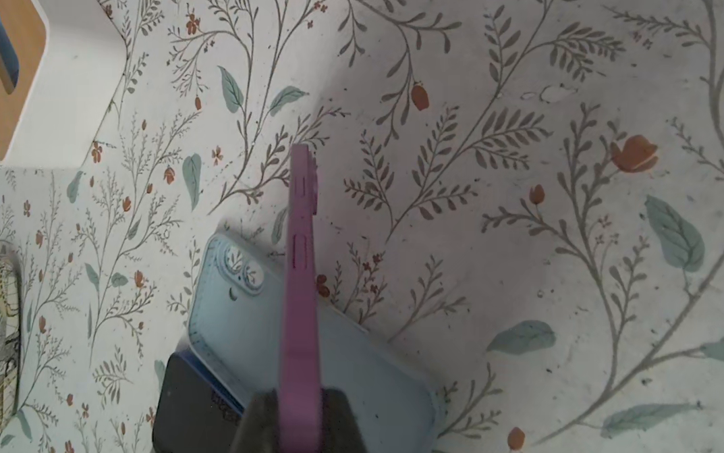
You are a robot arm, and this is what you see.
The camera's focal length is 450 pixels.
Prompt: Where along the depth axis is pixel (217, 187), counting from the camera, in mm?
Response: Seen from the camera, pixel (217, 187) lies at a depth of 271 millimeters.

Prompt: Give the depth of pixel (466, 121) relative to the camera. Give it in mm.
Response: Along the camera's viewing axis, pixel (466, 121) is 193 millimeters out.

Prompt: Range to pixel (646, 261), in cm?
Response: Relative to the camera, pixel (646, 261) sits at a depth of 16.8 centimeters.

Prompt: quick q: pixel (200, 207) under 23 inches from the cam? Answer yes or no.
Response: Yes.

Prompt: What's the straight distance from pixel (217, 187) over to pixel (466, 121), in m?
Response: Straight-line distance, pixel (217, 187) to pixel (466, 121): 0.155 meters.

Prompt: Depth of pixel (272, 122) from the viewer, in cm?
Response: Pixel (272, 122) has a depth from the camera of 24.6 centimeters.

